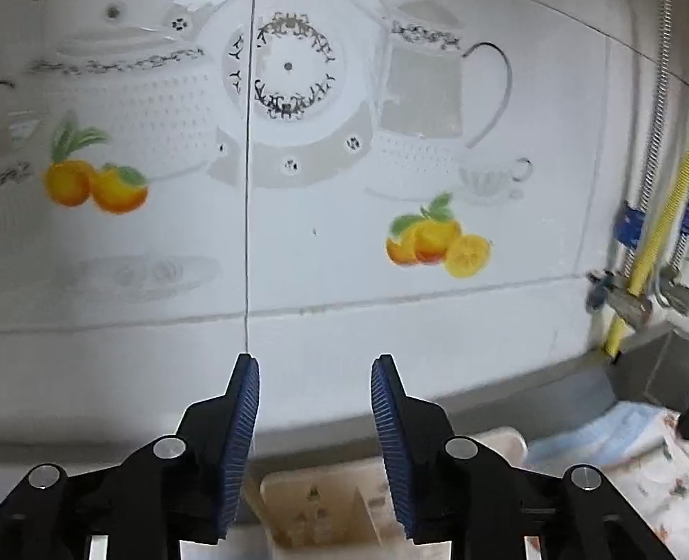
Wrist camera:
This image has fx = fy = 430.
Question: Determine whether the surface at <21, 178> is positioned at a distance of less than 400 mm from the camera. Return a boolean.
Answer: true

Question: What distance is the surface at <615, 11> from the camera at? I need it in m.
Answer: 0.295 m

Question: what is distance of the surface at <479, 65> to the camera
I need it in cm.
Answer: 27.1 cm

